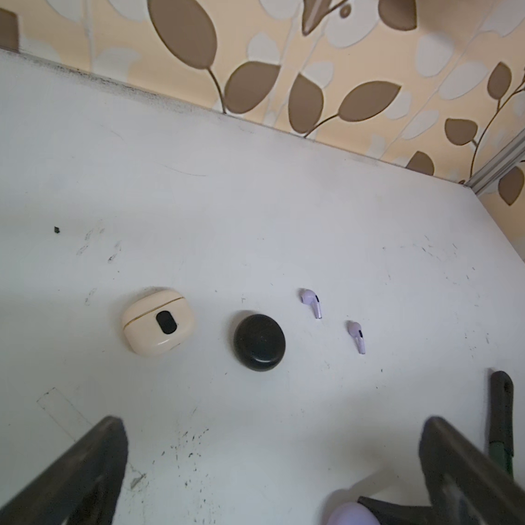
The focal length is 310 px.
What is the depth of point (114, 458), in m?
0.089
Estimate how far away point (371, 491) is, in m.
0.265
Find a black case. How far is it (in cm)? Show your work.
Pixel: (260, 341)
Endpoints: (238, 324), (280, 361)
Size in the image = sqrt((280 - 238)**2 + (361 - 324)**2) = 56 px
True size ~ 4.9 cm
Depth = focal length * true size / size in the image = 310 * 4.9 / 56 = 27.1 cm
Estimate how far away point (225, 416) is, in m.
0.249
